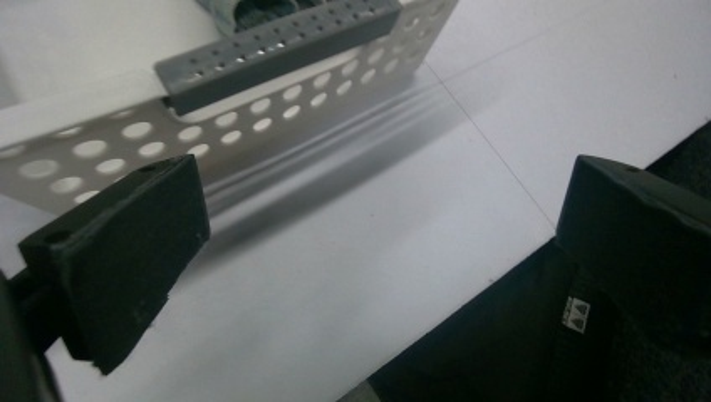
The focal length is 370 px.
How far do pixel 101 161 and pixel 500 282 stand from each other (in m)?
0.181

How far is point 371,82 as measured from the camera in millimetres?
186

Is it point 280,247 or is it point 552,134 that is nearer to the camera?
point 280,247

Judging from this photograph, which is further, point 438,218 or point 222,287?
point 438,218

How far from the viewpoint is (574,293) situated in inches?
9.75

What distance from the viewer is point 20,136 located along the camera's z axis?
8.5 centimetres

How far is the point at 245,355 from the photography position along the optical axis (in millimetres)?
149

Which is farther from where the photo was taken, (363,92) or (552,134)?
(552,134)

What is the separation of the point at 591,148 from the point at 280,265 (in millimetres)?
193

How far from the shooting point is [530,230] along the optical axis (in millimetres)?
192

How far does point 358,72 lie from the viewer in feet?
0.553

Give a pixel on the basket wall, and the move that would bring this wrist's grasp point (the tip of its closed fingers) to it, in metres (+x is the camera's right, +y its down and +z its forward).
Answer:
(277,92), offset (-0.035, -0.038, 0.035)

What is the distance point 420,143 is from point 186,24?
0.474 ft

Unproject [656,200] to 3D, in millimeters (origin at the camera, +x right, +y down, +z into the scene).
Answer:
(54, 0, 64)

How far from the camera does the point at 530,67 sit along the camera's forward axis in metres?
0.233

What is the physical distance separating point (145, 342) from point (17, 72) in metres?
0.145

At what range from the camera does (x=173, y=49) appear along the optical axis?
19.3 cm

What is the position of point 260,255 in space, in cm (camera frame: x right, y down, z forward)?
(-4.3, 2.5, 16.5)
